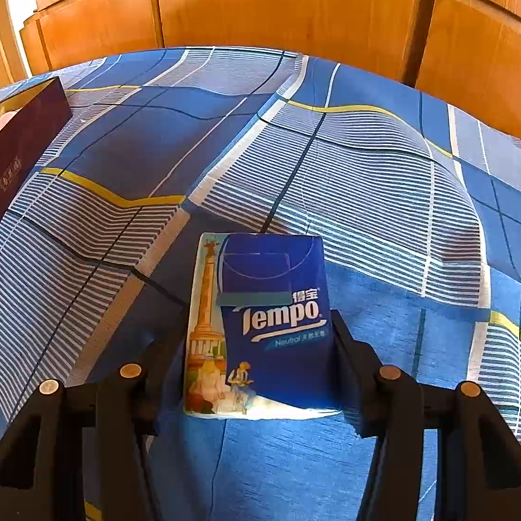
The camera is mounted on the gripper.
[request] Does the blue tissue pack measure wider than 10 cm across? Answer yes or no.
[reply] No
